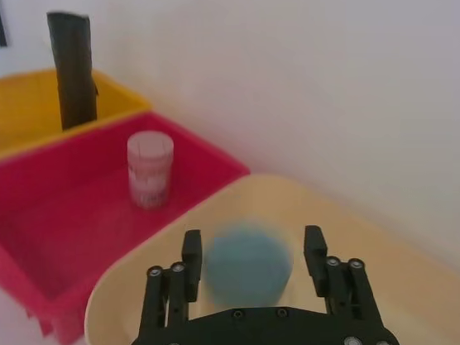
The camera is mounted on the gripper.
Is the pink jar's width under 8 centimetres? Yes
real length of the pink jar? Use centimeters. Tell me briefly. The true length of the pink jar, not its pixel size, is 8.8 centimetres.
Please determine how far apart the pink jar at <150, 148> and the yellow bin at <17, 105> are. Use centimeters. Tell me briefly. Straight-line distance, the pink jar at <150, 148> to the yellow bin at <17, 105>: 26.2 centimetres.
